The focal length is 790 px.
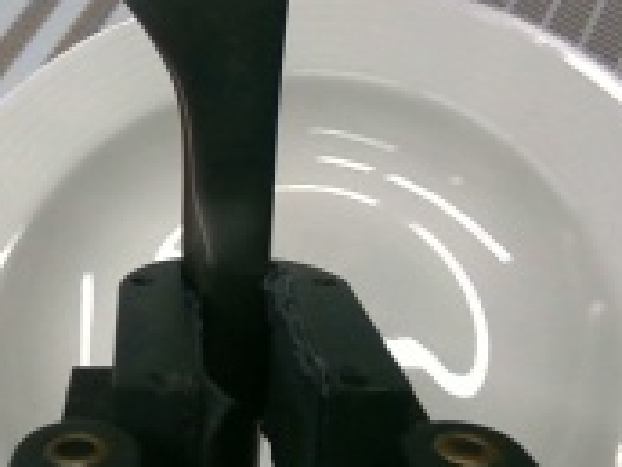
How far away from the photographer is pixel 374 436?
2.94 inches

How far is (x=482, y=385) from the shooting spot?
0.653 feet

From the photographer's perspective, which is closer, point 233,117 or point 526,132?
point 233,117

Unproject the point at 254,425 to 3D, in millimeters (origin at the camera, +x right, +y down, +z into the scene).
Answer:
(-7, 23, 94)

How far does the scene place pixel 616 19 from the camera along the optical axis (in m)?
0.272

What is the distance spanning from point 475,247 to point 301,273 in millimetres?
126

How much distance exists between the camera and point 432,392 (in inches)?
7.96

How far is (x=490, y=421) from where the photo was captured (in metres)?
0.194

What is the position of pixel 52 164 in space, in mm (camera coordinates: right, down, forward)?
(-73, -20, 215)

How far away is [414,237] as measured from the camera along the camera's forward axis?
0.223 meters

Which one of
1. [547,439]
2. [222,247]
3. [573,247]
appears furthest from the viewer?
[573,247]

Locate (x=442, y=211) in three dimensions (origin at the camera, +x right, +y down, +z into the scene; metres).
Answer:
(0.034, -0.005, 0.223)

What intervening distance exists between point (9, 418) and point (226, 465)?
117 millimetres

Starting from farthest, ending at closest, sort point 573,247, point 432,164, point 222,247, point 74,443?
point 432,164 → point 573,247 → point 222,247 → point 74,443

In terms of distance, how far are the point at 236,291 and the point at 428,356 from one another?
0.411ft

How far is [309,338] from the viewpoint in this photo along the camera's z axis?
0.269 feet

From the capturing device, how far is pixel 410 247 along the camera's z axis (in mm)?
222

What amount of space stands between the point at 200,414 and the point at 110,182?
6.28 inches

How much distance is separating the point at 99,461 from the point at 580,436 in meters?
0.142

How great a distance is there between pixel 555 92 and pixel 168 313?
0.525 ft

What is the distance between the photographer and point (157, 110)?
227 millimetres

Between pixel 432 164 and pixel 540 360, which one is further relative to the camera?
pixel 432 164

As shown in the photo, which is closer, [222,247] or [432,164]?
[222,247]
